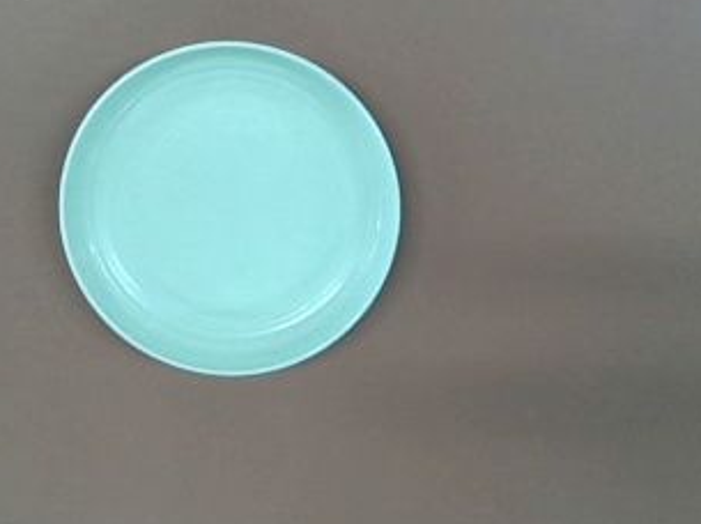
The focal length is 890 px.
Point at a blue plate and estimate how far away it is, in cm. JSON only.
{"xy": [228, 178], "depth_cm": 53.2}
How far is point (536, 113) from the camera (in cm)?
52.7
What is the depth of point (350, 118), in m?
0.510
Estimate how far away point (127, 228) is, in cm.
53.9
